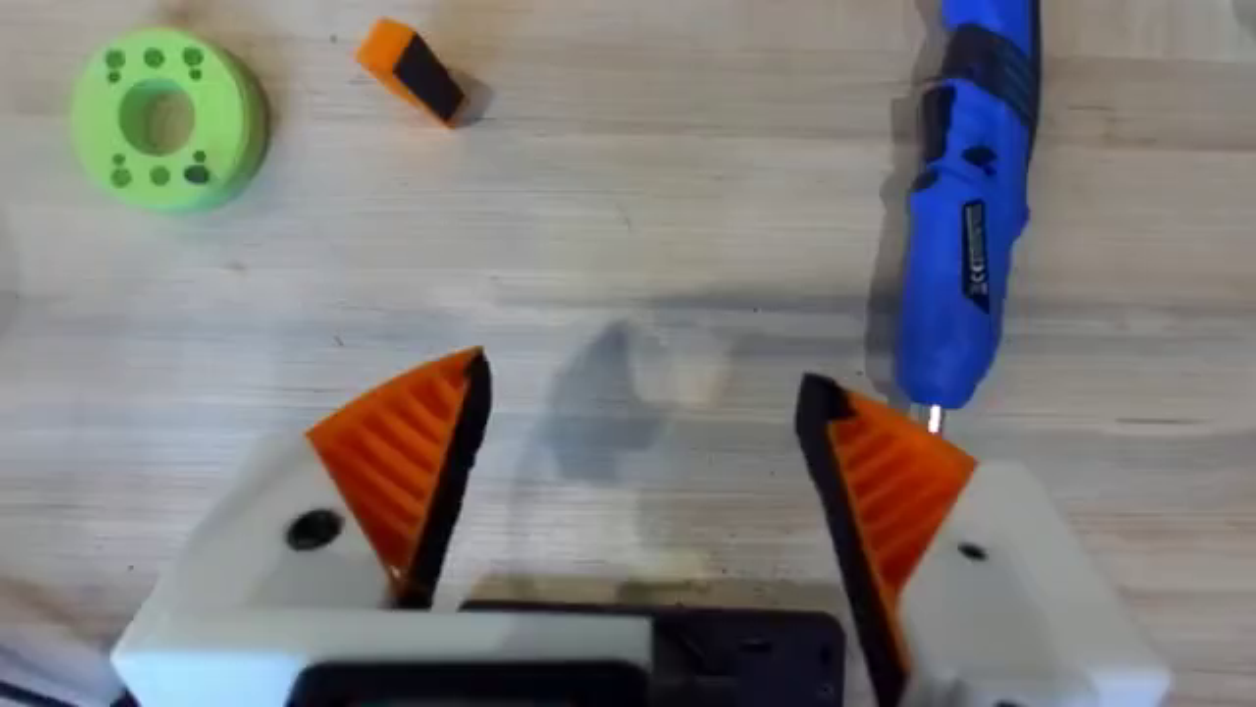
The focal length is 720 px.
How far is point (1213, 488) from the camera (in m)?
0.37
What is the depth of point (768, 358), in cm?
36.8
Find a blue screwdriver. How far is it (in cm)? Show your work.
Position in the image: (978, 101)
Edge pixels: (910, 209), (1027, 221)
Span in pixels = √((1027 − 910)² + (221 − 209)²) = 118 px
True span ≈ 5.2 cm
Depth = focal length × true span / span in pixels = 720 × 5.2 / 118 = 31.7 cm
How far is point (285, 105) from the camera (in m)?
0.37
